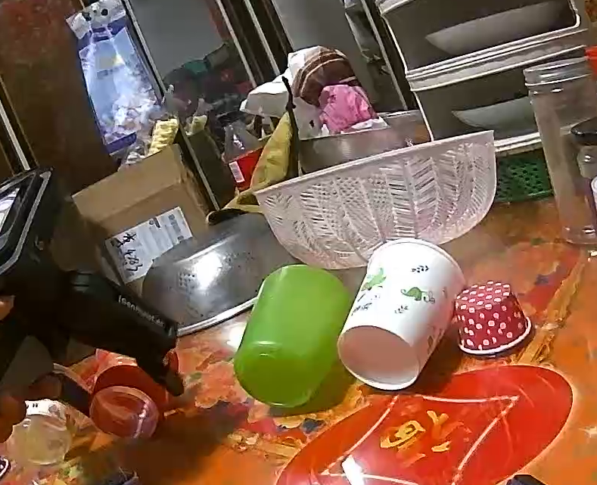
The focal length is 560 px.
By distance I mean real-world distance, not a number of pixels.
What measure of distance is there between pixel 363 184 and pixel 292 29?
963 mm

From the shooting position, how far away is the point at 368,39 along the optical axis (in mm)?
1324

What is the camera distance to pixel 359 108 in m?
0.786

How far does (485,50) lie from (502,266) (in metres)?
0.243

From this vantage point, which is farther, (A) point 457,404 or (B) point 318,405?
(B) point 318,405

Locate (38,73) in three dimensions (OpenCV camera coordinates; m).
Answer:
(-0.625, -0.433, 1.226)

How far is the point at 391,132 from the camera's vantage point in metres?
0.783

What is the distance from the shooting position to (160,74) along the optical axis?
1249 millimetres

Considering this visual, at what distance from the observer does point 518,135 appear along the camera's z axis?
1.967 ft

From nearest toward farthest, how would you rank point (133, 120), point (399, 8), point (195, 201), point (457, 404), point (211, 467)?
1. point (457, 404)
2. point (211, 467)
3. point (399, 8)
4. point (195, 201)
5. point (133, 120)

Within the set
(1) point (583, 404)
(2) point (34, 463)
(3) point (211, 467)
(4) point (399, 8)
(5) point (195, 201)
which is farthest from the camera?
(5) point (195, 201)

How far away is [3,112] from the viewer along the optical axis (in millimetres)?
1234

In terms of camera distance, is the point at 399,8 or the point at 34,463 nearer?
the point at 34,463

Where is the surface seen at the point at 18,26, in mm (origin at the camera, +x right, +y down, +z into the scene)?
(-680, -558, 1194)

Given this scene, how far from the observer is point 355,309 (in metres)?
0.339

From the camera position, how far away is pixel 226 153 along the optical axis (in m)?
0.865

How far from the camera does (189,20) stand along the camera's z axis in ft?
4.125

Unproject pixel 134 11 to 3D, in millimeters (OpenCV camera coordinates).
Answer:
(-387, -562, 1228)

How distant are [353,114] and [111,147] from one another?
2.137ft

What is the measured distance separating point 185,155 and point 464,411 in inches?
26.15

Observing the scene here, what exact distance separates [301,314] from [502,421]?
0.149 m

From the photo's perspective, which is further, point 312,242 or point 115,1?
point 115,1

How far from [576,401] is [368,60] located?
1209mm
